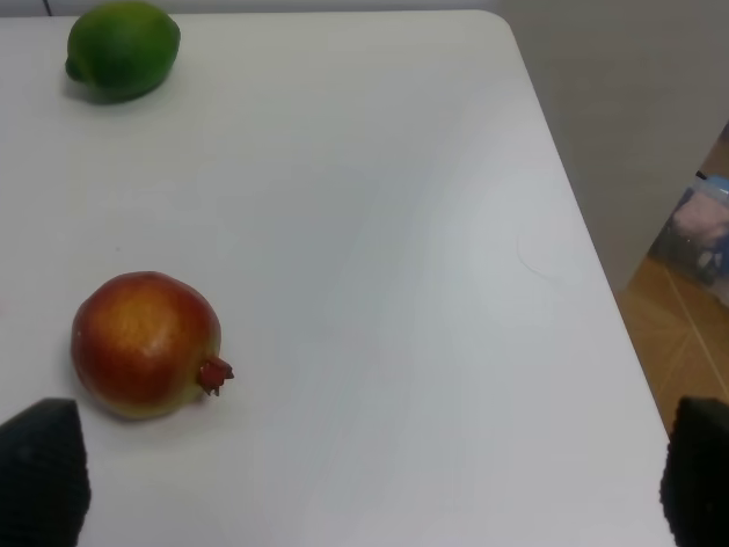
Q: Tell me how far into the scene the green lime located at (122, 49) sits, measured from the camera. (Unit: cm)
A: 50.3
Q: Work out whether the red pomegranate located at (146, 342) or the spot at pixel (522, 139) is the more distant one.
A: spot at pixel (522, 139)
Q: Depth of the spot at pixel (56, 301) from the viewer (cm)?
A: 43.4
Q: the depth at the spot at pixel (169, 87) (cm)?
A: 57.4
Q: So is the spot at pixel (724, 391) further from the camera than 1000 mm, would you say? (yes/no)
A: yes
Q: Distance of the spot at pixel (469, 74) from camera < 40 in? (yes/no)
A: yes
